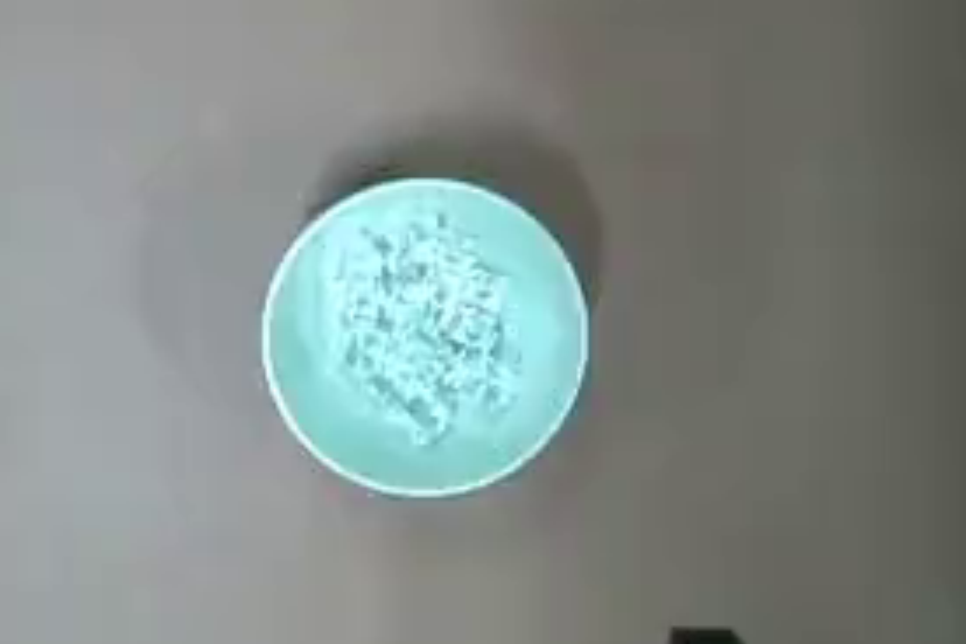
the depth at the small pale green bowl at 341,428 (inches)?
23.2 inches

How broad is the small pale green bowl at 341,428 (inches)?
5.4 inches

